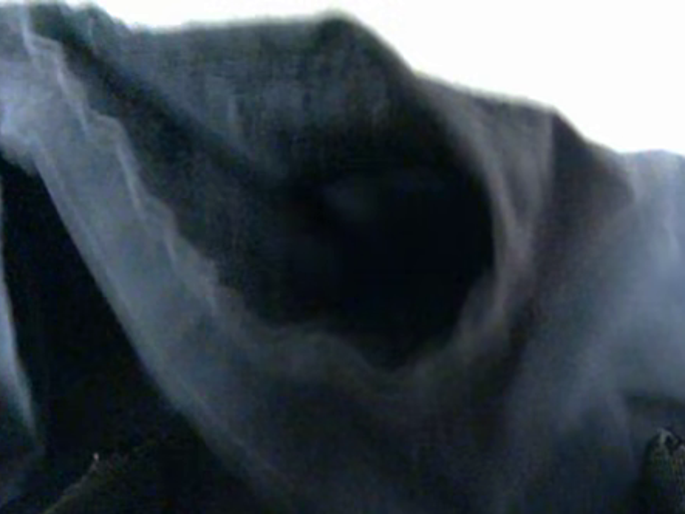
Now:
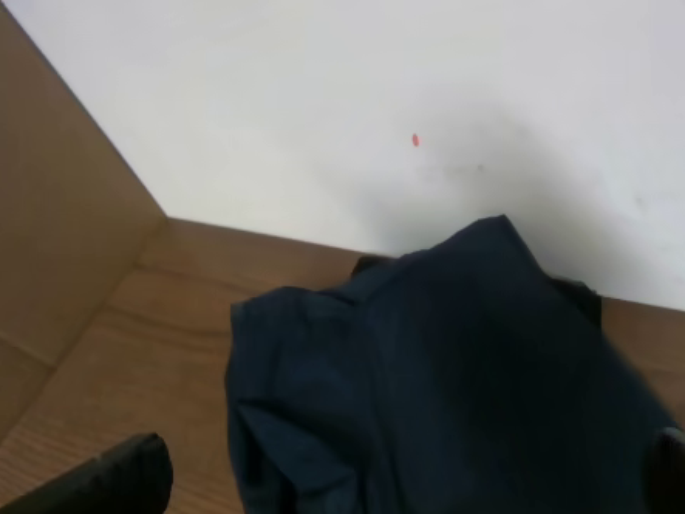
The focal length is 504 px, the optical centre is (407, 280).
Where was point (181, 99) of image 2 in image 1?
out of view
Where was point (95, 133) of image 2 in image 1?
out of view
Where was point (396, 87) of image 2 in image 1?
out of view
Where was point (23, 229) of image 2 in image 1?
out of view
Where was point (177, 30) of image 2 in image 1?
out of view
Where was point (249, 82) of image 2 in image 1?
out of view
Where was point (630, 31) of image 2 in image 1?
out of view
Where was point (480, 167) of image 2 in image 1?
out of view
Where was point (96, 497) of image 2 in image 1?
on the gripper
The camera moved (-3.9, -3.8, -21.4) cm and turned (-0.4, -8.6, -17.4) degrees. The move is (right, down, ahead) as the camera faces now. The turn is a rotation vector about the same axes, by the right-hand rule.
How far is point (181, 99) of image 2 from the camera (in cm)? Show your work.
Same point in image 1: out of view, so can't triangulate
Depth by eye: about 43.8 cm
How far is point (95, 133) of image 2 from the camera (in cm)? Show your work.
Same point in image 1: out of view, so can't triangulate
Depth by eye: about 50.0 cm
